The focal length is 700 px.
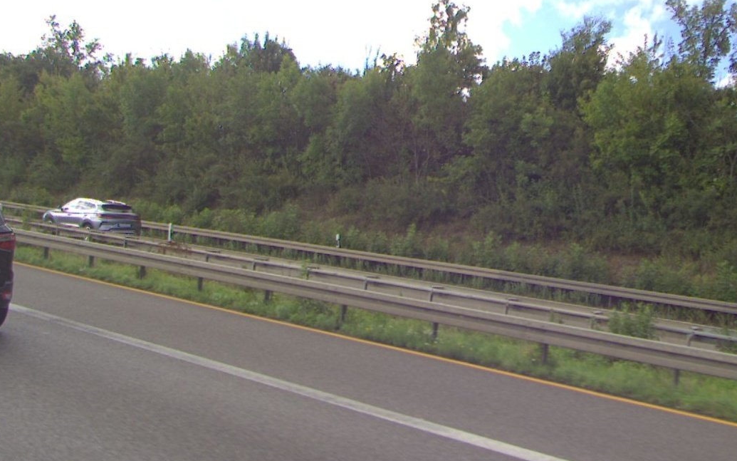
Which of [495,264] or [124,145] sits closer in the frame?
[495,264]

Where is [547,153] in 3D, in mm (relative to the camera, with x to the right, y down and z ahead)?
(7455, -3093, 28657)

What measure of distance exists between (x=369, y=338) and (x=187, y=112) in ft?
118

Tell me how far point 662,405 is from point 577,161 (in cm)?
1995

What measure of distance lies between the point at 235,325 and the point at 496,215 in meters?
18.0

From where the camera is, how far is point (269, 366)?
325 inches

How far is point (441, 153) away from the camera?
108ft

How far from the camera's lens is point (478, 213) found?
30.3m

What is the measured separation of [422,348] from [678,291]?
545 inches

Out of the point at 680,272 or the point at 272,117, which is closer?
the point at 680,272

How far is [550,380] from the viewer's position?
950cm

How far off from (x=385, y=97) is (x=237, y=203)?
9.44 meters

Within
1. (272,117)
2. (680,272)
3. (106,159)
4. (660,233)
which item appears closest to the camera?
(680,272)

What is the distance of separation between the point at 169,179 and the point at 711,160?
29.9m

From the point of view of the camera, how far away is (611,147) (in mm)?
26474

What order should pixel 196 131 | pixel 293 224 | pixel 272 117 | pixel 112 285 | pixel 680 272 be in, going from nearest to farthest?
1. pixel 112 285
2. pixel 680 272
3. pixel 293 224
4. pixel 272 117
5. pixel 196 131

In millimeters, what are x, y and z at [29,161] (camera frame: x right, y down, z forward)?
(-22505, -4397, 51164)

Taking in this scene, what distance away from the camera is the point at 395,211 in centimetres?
3106

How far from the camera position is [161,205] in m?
41.9

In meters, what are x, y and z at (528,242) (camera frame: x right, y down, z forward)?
(6.38, 0.44, 27.46)

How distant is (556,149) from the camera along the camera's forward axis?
97.5 feet

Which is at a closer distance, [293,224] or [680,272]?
[680,272]

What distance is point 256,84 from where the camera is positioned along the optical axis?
40.8m
